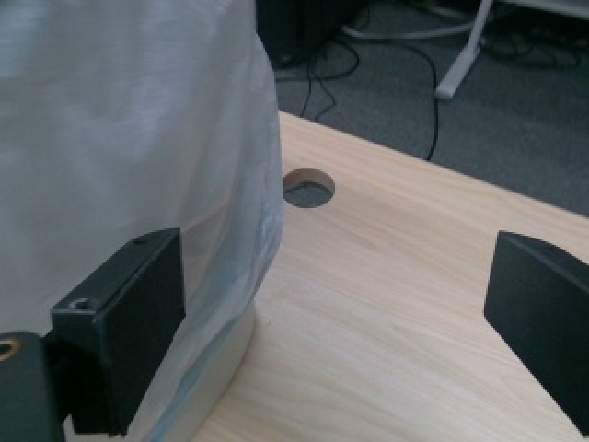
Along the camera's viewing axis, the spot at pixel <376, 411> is 247 millimetres out.
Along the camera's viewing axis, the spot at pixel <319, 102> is 1566 millimetres out.
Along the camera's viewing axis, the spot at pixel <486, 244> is 325 millimetres out.
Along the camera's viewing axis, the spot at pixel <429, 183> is 368 millimetres out.
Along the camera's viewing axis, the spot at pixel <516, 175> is 1332 millimetres out.
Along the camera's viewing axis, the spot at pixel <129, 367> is 71 millimetres out.
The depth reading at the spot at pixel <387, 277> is 307 millimetres.
